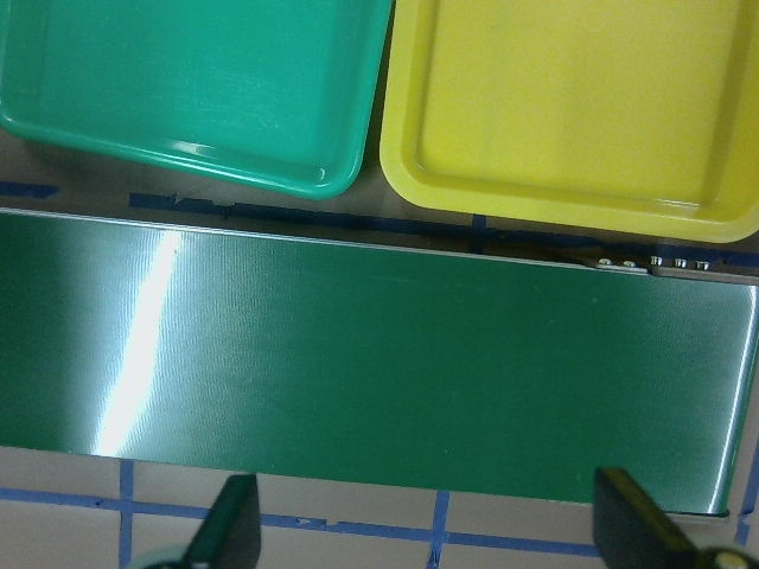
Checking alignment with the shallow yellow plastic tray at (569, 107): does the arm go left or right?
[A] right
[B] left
[A]

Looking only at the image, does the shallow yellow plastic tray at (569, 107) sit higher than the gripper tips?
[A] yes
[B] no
[A]

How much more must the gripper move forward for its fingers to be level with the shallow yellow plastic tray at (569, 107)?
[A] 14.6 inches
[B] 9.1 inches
[B]

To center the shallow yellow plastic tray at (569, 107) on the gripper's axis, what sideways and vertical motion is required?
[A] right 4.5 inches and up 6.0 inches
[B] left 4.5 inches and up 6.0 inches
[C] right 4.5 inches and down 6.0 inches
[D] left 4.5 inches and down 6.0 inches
[A]

